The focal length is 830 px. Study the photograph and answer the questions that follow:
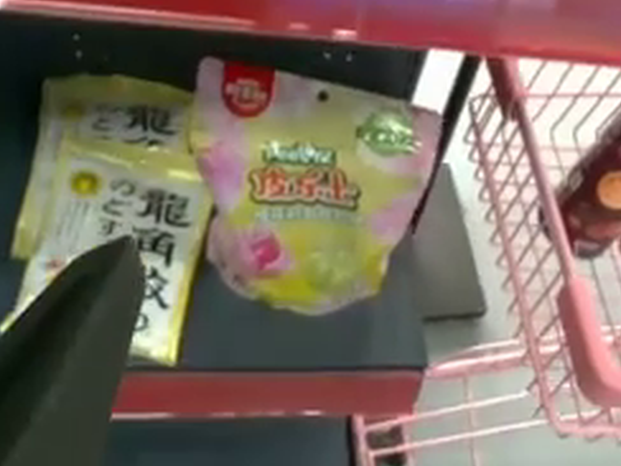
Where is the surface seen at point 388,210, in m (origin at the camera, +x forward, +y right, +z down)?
(0.618, 0.058, -0.016)

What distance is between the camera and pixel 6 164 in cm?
74.4

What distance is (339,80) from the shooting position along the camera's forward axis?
2.072 feet

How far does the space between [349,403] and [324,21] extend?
0.422m

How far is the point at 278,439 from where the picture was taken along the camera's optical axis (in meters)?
1.040

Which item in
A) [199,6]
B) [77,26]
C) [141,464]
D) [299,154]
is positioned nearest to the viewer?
[199,6]

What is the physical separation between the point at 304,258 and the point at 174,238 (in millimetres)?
116

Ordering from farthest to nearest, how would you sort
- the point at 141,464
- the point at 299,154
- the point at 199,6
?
1. the point at 141,464
2. the point at 299,154
3. the point at 199,6

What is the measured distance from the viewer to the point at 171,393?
26.44 inches

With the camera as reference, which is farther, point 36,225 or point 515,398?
point 515,398

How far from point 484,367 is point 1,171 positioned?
0.686 metres

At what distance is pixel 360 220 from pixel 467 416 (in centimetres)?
68.5

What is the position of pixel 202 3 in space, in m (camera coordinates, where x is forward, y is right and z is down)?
(0.334, -0.040, -0.087)

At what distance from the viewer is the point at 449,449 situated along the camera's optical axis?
1180mm

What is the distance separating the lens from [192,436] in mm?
1033

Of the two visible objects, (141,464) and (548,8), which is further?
(141,464)

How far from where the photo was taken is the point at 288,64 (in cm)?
62.4

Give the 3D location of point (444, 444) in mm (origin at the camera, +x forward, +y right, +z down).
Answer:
(1181, 193, 306)

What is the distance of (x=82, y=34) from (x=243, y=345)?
307mm

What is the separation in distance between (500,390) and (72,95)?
77.6 cm

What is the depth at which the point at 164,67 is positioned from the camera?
31.19 inches

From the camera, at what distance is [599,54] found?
363 mm
